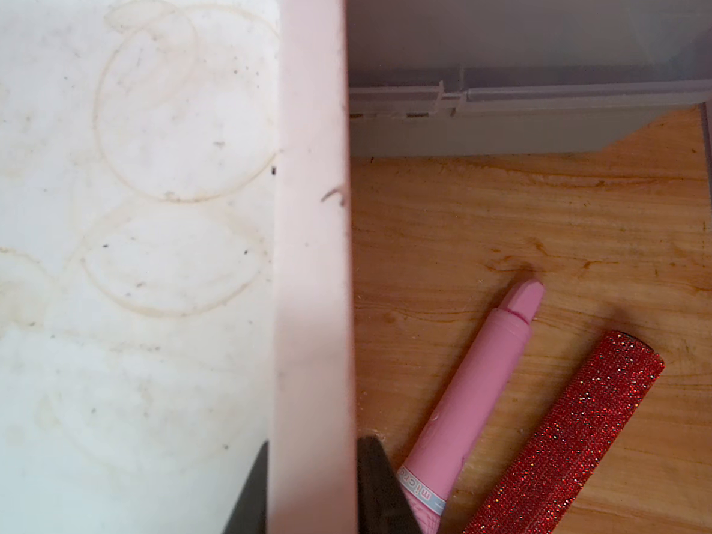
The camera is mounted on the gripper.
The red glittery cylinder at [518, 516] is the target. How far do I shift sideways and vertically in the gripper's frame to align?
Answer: Right: 0.129 meters, then down: 0.191 meters.
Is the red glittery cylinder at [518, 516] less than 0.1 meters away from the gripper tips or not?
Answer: No.
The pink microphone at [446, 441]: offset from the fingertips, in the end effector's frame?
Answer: Right: 0.086 meters, then down: 0.165 meters, then forward: 0.133 meters.
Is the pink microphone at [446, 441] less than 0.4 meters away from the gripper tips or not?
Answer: Yes.
